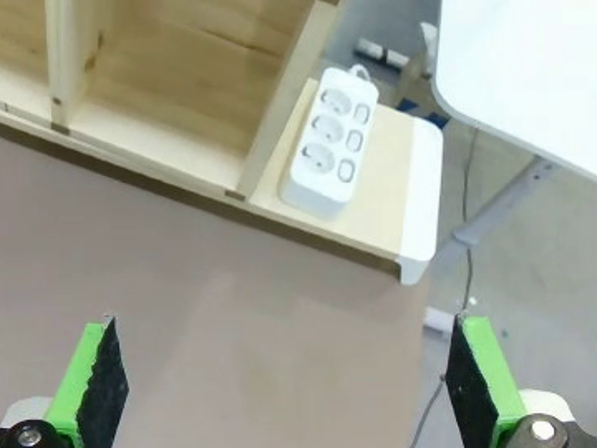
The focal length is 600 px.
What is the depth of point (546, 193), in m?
2.113
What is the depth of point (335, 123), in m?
0.654
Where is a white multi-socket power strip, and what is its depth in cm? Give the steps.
Location: (320, 180)
Opposite edges: (304, 128), (364, 151)
Size in pixels = sqrt((364 - 304)^2 + (151 - 128)^2) = 64 px
True size: about 6.9 cm
Depth = focal length * true size / size in pixels = 600 * 6.9 / 64 = 64.7 cm
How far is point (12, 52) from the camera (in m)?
0.605
